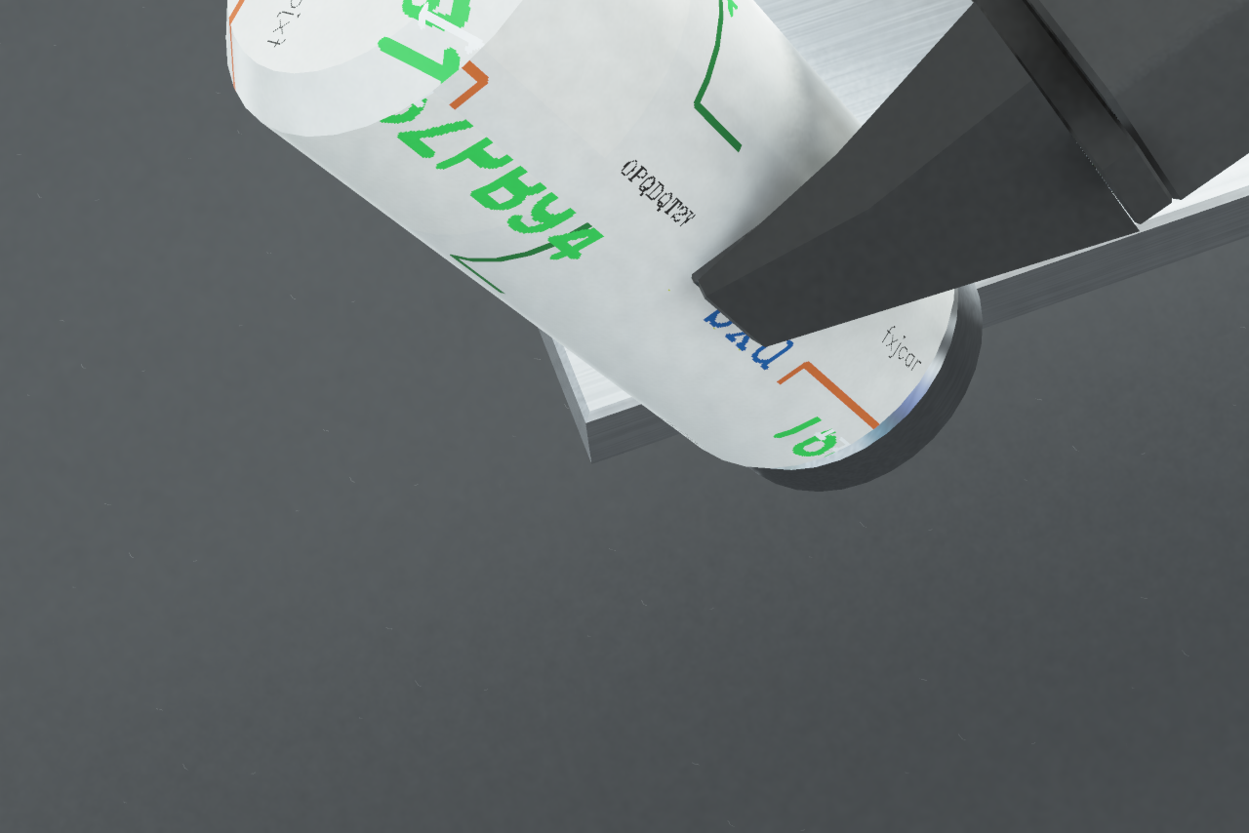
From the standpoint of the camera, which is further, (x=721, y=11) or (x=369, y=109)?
(x=721, y=11)

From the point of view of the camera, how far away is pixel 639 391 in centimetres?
30.6

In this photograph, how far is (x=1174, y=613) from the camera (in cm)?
117.8

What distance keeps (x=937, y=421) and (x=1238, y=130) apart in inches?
3.67

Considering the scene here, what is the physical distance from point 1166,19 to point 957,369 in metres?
0.102

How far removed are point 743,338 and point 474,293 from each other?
3.399 feet

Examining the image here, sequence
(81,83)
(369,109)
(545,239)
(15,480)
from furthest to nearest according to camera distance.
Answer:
(81,83), (15,480), (545,239), (369,109)

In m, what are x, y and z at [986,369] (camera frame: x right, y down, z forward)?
(0.252, -0.033, 1.265)

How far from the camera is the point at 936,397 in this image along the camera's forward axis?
0.324 m

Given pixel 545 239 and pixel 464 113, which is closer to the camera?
pixel 464 113

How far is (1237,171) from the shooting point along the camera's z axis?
51.4 cm

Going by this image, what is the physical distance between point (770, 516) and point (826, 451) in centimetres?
90.8

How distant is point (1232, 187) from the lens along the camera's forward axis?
1.680 feet

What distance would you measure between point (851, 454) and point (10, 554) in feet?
3.356

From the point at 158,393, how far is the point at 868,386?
1.047 metres

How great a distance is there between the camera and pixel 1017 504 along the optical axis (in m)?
1.217

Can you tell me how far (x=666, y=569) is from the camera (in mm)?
1208

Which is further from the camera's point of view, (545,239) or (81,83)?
(81,83)

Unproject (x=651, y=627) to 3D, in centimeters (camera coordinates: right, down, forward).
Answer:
(1.8, 13.9, 119.0)

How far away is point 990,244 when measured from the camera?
0.263 metres

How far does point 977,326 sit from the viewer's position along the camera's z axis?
0.332 metres

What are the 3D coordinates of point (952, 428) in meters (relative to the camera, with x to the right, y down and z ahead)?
(0.226, 0.008, 1.245)

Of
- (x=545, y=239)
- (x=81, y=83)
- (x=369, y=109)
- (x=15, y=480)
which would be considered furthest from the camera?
(x=81, y=83)
